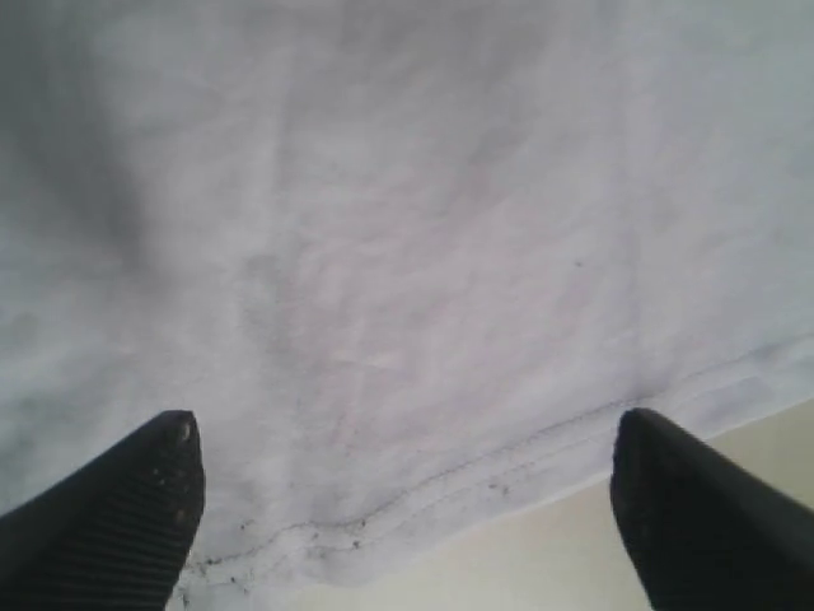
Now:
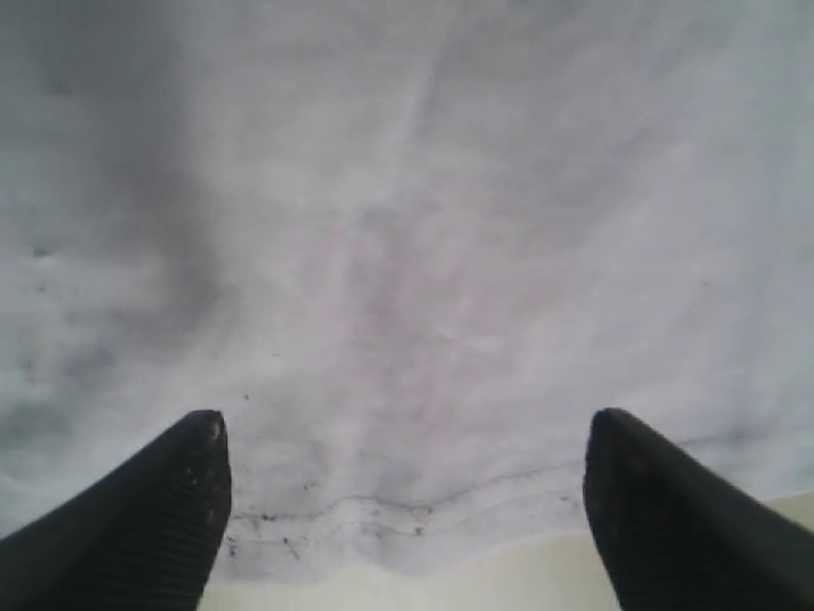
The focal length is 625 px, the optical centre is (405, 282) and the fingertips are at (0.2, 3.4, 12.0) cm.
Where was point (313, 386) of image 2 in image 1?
[232, 431]
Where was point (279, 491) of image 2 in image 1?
[218, 536]
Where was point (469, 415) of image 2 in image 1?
[386, 428]
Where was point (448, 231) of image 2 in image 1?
[328, 264]
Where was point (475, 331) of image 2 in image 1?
[373, 350]
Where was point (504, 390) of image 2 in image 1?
[413, 398]
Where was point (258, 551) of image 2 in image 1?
[210, 595]
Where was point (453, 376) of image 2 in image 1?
[362, 394]
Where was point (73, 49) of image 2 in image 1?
out of view
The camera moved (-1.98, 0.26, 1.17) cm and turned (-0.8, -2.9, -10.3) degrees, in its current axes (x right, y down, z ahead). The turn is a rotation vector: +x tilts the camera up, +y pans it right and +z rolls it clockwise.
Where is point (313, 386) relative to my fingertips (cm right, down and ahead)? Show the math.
Match in image 1: (232, 431)
Lens distortion: small
Corrected for the turn = (232, 431) rotated by (0.8, 2.9, 10.3) degrees = (243, 390)
Parallax in x = 243 - 313 = -70 px
Pixels from centre = 243 - 405 = -162 px
Depth = (focal length × move right - pixels from centre × move ahead) / parallax = (625 × (-1.98) - (-162) × 1.17) / (-70) = (-1237.5 - (-189.54)) / (-70) = -1047.96 / (-70) = 15.0 cm
Right of the camera = (x - centre x) × depth / focal length = (313 - 405) × 15.0 / 625 = -2.2 cm
Down from the camera = (y - centre y) × depth / focal length = (386 - 282) × 15.0 / 625 = 2.5 cm
From the fingertips = (right, down, depth) - fingertips = (-2.2, 2.5, 15.0) - (0.2, 3.4, 12.0) = (-2.4, -0.9, 3.0) cm
Would closing now pinch that exact spot? no
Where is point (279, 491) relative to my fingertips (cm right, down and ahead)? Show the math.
Match in image 1: (218, 536)
Lens distortion: small
Corrected for the turn = (218, 536) rotated by (0.8, 2.9, 10.3) degrees = (212, 488)
Parallax in x = 212 - 279 = -67 px
Pixels from centre = 212 - 405 = -193 px
Depth = (focal length × move right - pixels from centre × move ahead) / parallax = (625 × (-1.98) - (-193) × 1.17) / (-67) = (-1237.5 - (-225.81)) / (-67) = -1011.69 / (-67) = 15.1 cm
Right of the camera = (x - centre x) × depth / focal length = (279 - 405) × 15.1 / 625 = -3.0 cm
Down from the camera = (y - centre y) × depth / focal length = (491 - 282) × 15.1 / 625 = 5.0 cm
From the fingertips = (right, down, depth) - fingertips = (-3.0, 5.0, 15.1) - (0.2, 3.4, 12.0) = (-3.2, 1.6, 3.1) cm
Would closing now pinch that exact spot? no
